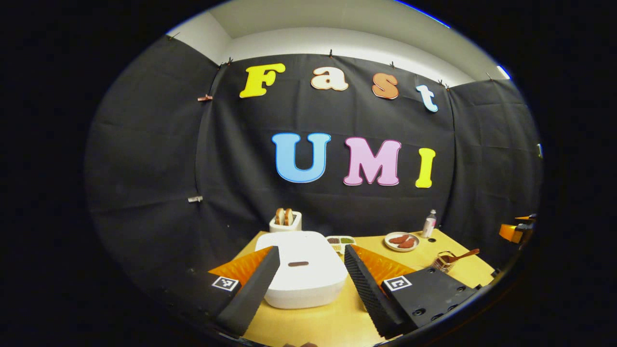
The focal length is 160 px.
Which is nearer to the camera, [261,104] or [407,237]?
[407,237]

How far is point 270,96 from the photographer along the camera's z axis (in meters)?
0.79

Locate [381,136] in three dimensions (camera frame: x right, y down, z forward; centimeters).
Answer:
(39.5, -26.2, 76.6)

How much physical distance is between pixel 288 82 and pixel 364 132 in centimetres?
57.4

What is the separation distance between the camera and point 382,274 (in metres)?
0.08

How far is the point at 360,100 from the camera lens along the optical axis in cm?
75.8

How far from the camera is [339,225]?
0.82 meters

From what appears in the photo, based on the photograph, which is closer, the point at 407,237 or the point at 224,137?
the point at 407,237

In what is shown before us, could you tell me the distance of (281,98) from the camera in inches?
30.88

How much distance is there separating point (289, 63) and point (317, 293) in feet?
4.21

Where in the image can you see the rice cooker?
[303, 270]

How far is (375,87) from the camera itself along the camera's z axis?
740 mm

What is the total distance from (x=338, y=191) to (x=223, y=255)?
92.0 centimetres

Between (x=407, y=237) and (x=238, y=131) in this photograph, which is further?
(x=238, y=131)

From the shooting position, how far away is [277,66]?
2.513ft

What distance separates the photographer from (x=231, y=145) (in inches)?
31.71

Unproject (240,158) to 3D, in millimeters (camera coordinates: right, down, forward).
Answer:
(-400, -125, 814)

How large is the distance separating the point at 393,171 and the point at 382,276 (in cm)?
82.2

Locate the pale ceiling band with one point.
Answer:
(337, 38)
